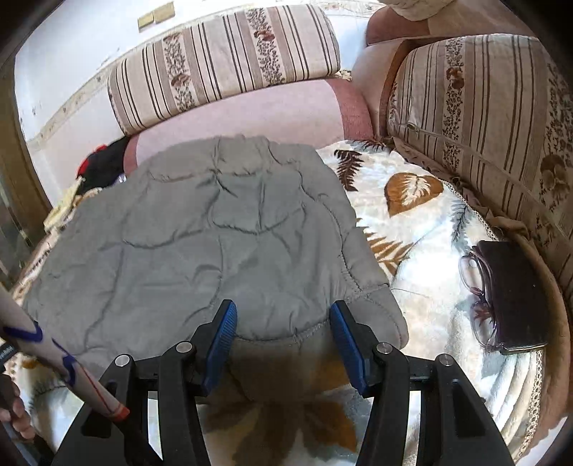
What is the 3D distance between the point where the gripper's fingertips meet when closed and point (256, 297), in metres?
0.02

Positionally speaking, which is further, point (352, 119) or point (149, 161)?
point (352, 119)

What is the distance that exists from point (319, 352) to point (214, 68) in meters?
0.72

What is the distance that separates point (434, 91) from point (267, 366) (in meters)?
0.55

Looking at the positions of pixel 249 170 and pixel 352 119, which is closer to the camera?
pixel 249 170

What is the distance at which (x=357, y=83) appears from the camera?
565 mm

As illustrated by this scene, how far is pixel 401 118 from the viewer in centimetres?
43.5

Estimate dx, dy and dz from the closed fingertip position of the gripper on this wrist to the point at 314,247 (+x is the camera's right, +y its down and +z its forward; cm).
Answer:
(2.1, -3.6, 2.1)

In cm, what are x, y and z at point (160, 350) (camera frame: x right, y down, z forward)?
(-8.1, 6.8, 11.8)

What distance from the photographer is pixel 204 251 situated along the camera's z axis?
0.16m

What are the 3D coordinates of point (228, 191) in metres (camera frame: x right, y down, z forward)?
(-0.053, -0.055, 0.207)

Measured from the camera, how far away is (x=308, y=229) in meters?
0.16

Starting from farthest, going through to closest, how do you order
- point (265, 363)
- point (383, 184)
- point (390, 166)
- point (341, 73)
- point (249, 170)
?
point (341, 73), point (390, 166), point (383, 184), point (249, 170), point (265, 363)

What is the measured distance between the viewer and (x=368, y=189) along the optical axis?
34.1cm

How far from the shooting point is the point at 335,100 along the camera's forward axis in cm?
50.5

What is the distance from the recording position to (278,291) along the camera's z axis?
135mm

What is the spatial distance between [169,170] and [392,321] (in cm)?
26.3

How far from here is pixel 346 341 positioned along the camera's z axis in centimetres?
8.4

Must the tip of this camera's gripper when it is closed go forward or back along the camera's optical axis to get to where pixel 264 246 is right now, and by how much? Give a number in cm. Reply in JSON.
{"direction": "forward", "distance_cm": 3.4}

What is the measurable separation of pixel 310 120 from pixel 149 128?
514mm

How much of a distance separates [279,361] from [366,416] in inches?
3.35

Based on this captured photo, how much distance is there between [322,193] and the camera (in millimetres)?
196

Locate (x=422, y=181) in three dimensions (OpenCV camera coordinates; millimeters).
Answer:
(261, -124, 338)

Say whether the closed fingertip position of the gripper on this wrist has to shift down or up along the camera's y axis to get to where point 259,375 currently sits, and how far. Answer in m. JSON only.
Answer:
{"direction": "down", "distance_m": 0.034}

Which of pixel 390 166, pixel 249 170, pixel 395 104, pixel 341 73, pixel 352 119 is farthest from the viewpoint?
pixel 341 73

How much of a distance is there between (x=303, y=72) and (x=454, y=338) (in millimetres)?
720
